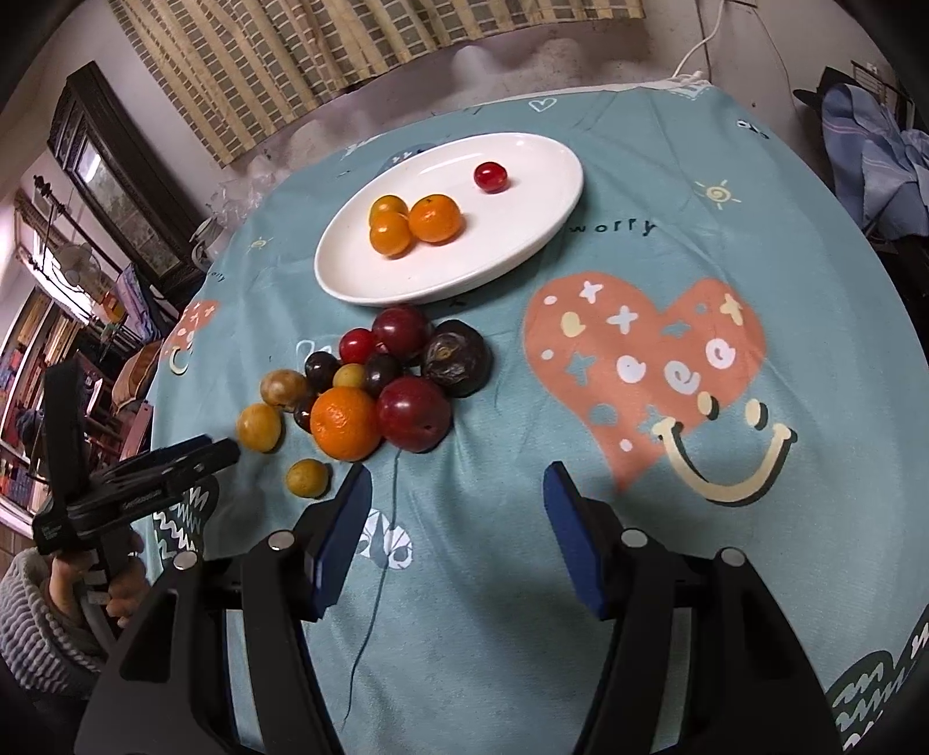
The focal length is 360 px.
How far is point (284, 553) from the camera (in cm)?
6.8
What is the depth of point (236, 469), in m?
0.256
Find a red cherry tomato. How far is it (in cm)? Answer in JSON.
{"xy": [491, 176], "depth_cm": 28.8}
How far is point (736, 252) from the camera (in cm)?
17.7
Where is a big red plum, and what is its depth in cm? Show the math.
Pixel: (414, 421)
Endpoints: (386, 387), (440, 441)
Size in the image = sqrt((440 - 386)^2 + (441 - 387)^2) = 76 px
True size ≈ 4.2 cm
Distance = focal length * true size / size in the image = 360 * 4.2 / 76 = 19.9 cm
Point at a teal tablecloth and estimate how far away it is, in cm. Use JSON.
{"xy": [677, 528], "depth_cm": 13.1}
